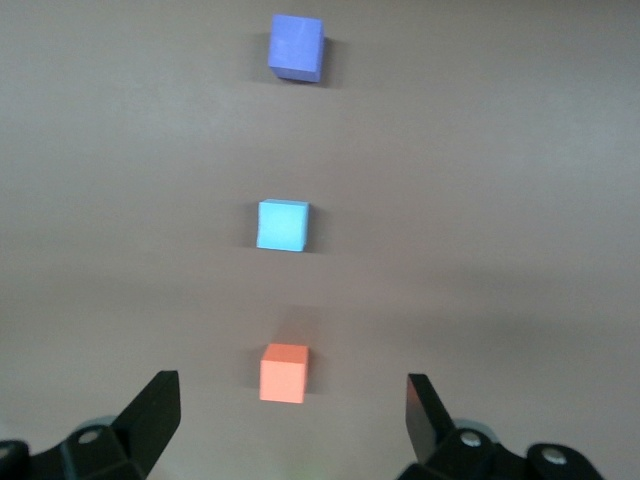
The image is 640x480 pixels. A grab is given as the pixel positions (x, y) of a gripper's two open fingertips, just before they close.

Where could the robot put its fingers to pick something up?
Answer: [[258, 369], [312, 372]]

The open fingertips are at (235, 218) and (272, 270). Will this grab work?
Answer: No

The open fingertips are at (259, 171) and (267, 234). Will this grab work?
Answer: No

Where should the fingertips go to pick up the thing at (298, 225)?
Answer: [[256, 221], [314, 226]]

